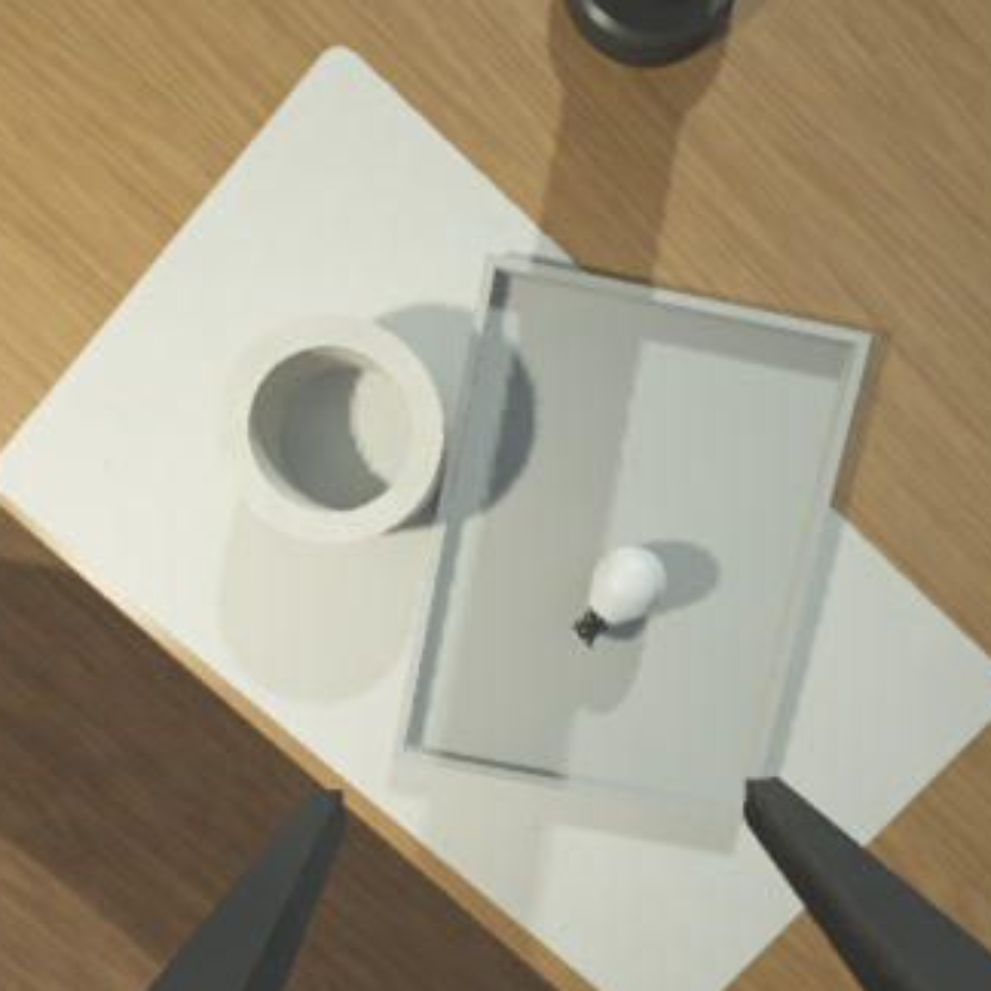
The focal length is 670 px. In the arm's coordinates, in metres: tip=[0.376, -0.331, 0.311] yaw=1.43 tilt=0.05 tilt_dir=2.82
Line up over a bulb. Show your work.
Bulb: at (622, 591)
Spot straight below the gripper: (511, 630)
Gap right in the picture ~ 0.054 m
Gap up in the picture ~ 0.025 m
Picture right, in the arm's axes = (cos(yaw), sin(yaw)) = (cos(1.43), sin(1.43)) = (0.140, 0.990)
Picture up, in the arm's axes = (-sin(yaw), cos(yaw)) = (-0.990, 0.140)
Move = gap right * picture right + gap up * picture up = 0.054 * (0.140, 0.990) + 0.025 * (-0.990, 0.140) = (-0.017, 0.057) m
New position = tip + move = (0.376, -0.331) + (-0.017, 0.057) = (0.359, -0.274) m
Distance to move = sqrt((-0.017)**2 + 0.057**2) = 0.059 m
Already lined up (within 0.02 m)? 0.059 >= 0.02, so no
